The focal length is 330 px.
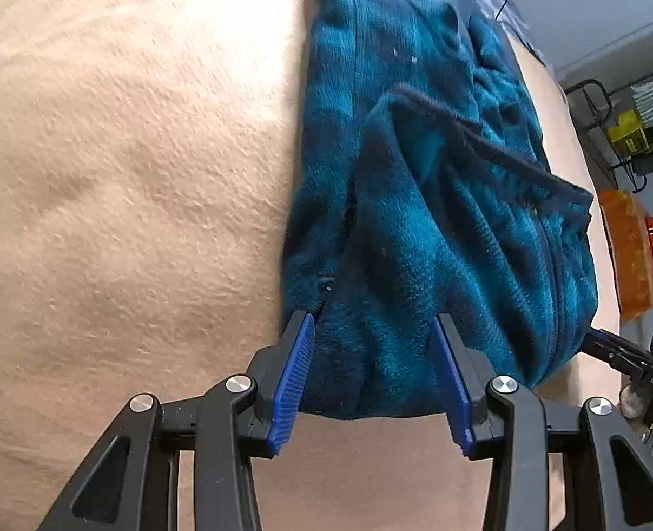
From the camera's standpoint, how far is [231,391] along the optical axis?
0.259 ft

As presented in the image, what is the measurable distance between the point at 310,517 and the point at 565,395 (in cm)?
31.9

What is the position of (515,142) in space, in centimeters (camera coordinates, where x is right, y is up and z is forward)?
(16.1, 10.5, 24.3)

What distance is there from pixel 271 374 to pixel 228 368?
63mm

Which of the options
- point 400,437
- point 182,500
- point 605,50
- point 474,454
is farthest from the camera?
point 605,50

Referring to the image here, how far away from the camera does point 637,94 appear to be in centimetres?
118.1

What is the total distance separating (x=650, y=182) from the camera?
2.040 metres

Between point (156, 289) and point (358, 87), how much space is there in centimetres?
15.2

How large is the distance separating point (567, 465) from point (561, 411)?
1.6cm

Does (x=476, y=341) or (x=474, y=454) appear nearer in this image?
(x=474, y=454)

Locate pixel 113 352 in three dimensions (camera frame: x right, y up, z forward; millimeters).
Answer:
(-89, -37, 116)

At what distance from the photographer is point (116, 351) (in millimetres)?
117

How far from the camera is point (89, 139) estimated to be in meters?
0.121

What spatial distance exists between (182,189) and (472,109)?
0.679 ft

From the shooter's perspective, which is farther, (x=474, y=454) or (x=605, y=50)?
(x=605, y=50)

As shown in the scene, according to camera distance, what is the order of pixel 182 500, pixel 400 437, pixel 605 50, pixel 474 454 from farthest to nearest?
pixel 605 50 > pixel 400 437 > pixel 182 500 > pixel 474 454

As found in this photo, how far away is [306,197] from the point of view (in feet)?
0.530

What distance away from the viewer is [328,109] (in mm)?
168

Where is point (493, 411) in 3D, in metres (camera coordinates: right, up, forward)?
(0.040, -0.037, 0.071)

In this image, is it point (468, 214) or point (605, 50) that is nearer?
point (468, 214)

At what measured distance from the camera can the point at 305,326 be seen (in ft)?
0.365

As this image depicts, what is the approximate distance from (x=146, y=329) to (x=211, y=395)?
6.7 cm

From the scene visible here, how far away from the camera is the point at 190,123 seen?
149 mm
